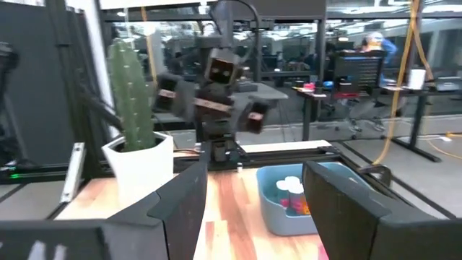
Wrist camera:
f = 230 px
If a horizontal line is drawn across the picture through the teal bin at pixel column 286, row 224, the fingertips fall above it.
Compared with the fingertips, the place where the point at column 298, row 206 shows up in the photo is lower.
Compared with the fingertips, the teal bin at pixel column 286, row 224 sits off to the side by 7.6 centimeters to the right.
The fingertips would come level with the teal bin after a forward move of 23.1 centimeters.
